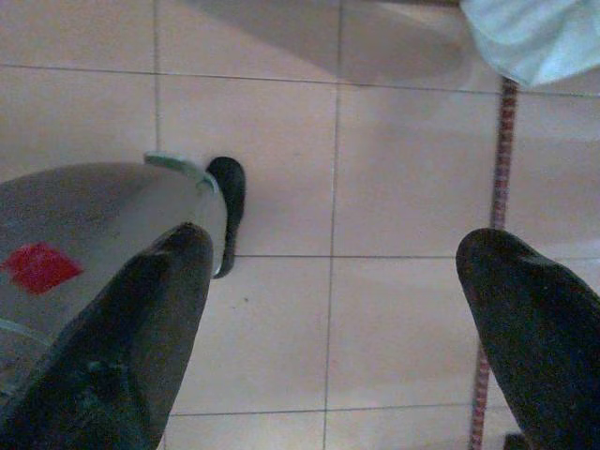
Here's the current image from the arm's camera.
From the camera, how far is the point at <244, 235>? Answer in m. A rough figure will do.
around 0.64 m

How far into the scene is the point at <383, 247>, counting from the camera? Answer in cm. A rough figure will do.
around 66 cm

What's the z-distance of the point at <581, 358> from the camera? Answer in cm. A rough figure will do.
around 6 cm

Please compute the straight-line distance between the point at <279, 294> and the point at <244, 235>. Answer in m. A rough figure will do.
around 0.12 m

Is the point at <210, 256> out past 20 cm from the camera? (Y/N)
N

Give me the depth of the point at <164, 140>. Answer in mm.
around 602 mm

